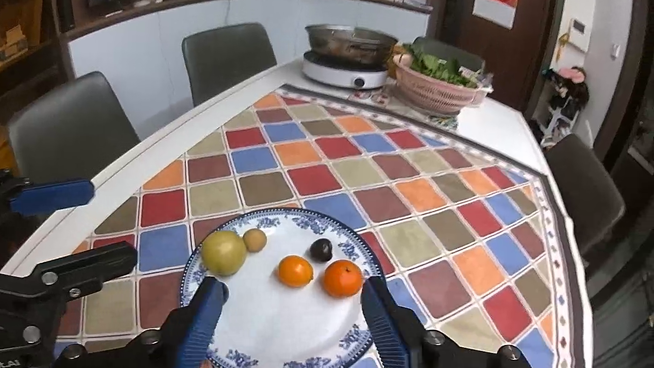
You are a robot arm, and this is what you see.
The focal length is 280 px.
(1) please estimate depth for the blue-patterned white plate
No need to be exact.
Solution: 26 cm, roughly.
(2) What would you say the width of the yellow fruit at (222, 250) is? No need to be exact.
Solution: Around 5 cm, I'd say.
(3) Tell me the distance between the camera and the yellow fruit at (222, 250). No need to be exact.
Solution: Estimated at 28 cm.
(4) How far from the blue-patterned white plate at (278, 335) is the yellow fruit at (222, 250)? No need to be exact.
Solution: About 10 cm, straight-line.
